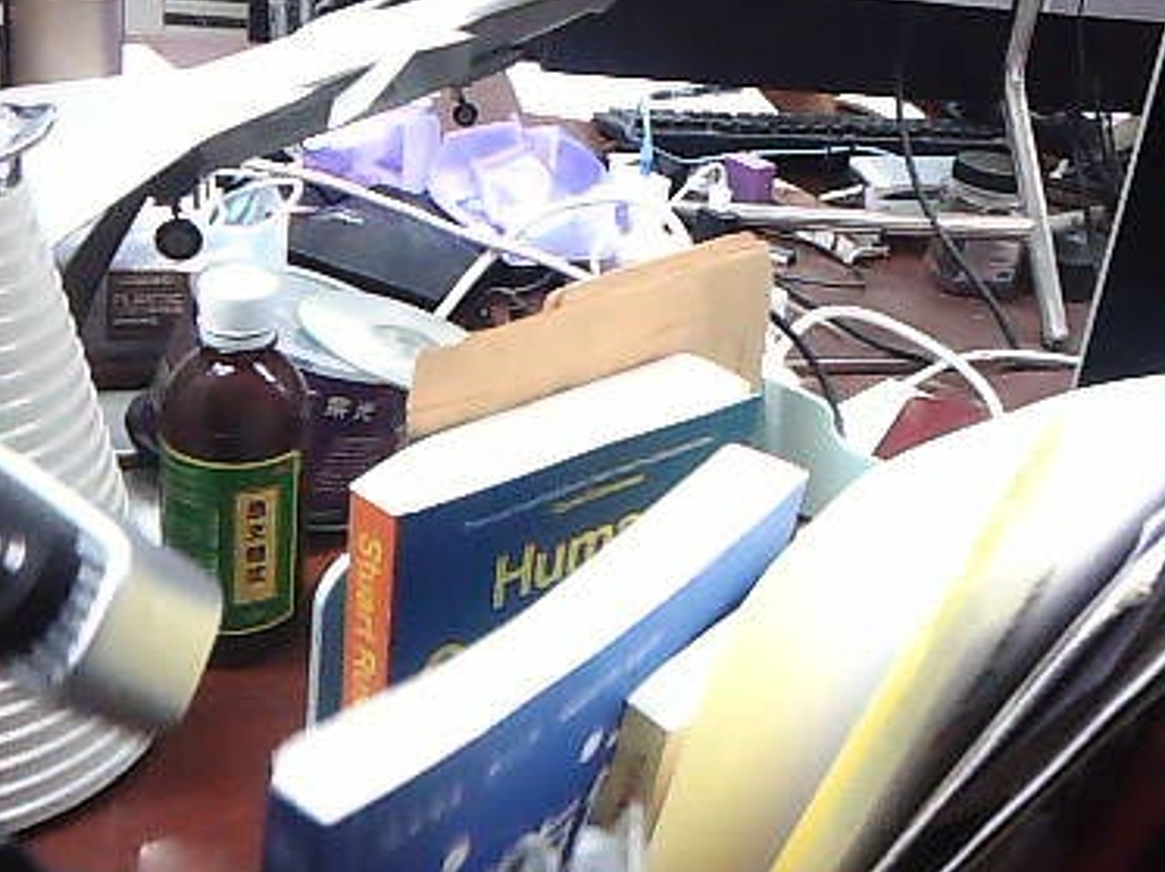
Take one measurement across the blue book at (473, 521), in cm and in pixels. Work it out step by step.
Physical span ≈ 14.7 cm
Endpoints: (317, 622), (720, 365)
Span in the image = √((720 − 317)² + (622 − 365)²) = 478 px
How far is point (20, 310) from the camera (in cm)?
49.9
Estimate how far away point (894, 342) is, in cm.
105.3
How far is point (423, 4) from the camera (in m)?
0.702
